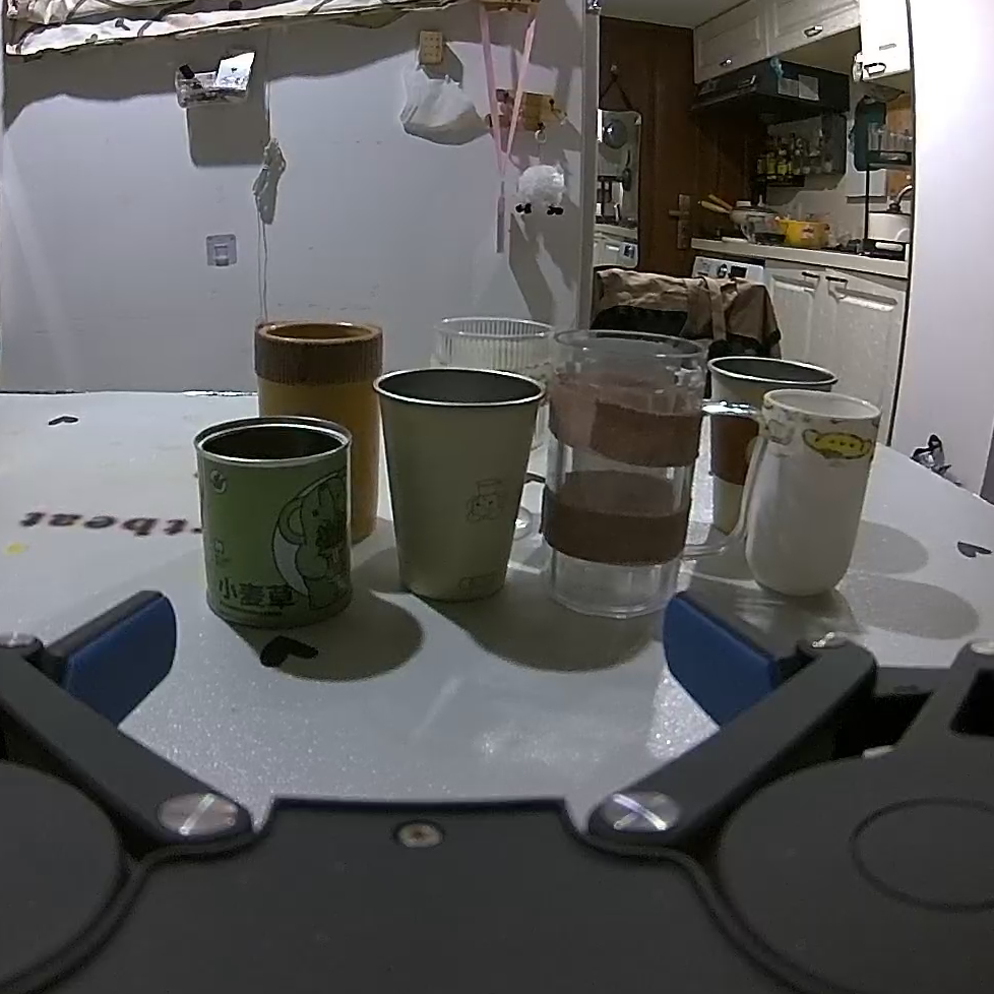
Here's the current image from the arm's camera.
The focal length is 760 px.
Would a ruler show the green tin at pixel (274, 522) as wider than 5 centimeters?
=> Yes.
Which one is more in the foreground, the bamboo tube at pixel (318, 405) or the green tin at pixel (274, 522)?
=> The green tin.
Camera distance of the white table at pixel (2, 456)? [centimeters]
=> 53.8 centimeters.
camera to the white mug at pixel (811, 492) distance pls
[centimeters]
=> 32.9 centimeters.
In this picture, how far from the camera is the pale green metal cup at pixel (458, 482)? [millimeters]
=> 335 millimeters.
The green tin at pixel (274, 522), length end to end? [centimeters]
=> 10.2 centimeters.
